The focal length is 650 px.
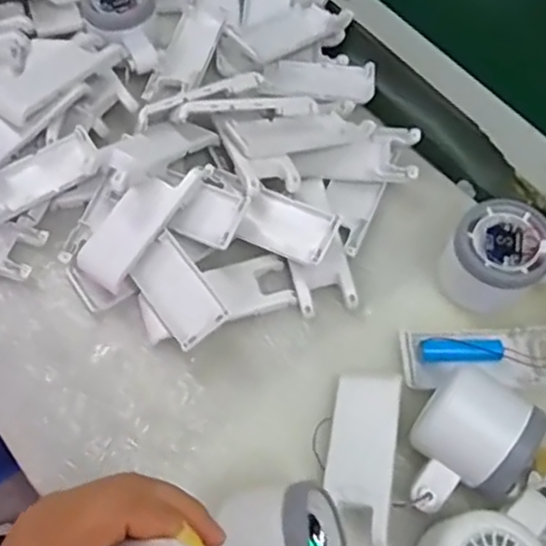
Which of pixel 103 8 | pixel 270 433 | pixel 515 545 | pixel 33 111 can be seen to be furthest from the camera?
pixel 103 8

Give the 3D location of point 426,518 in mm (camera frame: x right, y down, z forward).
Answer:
(86, 140, 378)

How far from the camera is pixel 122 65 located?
1.639ft

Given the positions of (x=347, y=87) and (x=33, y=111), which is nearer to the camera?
(x=33, y=111)

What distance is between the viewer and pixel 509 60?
5.161 feet

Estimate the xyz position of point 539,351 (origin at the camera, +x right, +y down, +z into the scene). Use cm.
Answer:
(16.7, 5.0, 43.1)

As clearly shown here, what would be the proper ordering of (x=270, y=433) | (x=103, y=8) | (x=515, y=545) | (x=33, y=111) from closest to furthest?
(x=515, y=545), (x=270, y=433), (x=33, y=111), (x=103, y=8)

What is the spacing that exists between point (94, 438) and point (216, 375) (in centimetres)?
8.8

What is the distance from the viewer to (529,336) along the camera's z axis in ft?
1.427

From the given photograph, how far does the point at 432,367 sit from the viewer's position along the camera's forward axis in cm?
42.6

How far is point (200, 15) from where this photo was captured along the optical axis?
1.788 ft

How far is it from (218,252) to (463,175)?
0.198m

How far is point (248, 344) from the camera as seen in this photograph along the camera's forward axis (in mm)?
440

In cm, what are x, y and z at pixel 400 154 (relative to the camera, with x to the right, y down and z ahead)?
(9.2, -8.8, 49.8)

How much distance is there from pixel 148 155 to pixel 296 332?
15.7 cm

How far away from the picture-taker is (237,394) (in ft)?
1.377

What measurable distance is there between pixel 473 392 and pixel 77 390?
24.3cm

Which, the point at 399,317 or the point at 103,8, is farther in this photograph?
the point at 103,8

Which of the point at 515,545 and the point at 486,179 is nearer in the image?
the point at 515,545

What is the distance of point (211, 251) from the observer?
448 mm

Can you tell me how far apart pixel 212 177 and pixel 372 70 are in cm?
16.4

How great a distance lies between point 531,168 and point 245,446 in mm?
317

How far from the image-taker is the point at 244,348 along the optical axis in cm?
43.8
